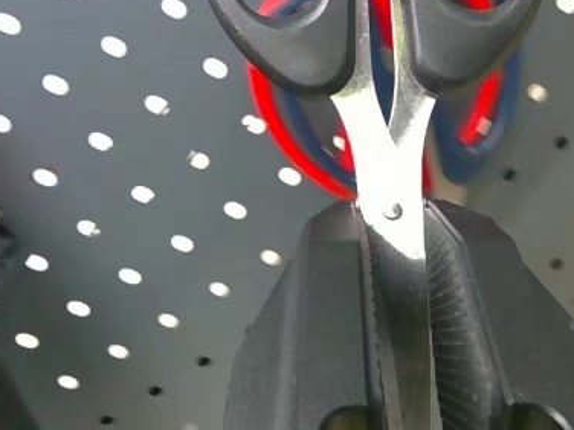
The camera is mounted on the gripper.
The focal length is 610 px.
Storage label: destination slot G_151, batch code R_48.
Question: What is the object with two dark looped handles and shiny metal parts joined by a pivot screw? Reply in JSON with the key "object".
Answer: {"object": "scissors"}

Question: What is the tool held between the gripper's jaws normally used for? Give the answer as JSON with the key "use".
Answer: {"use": "cutting things such as paper"}

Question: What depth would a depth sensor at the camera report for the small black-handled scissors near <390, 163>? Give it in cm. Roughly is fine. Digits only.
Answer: 10

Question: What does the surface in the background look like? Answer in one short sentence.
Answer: It is a grey panel with rows of round holes, like a pegboard.

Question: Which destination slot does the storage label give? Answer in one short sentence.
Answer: The destination slot is G_151.

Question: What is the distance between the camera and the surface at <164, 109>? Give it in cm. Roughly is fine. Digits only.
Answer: 21

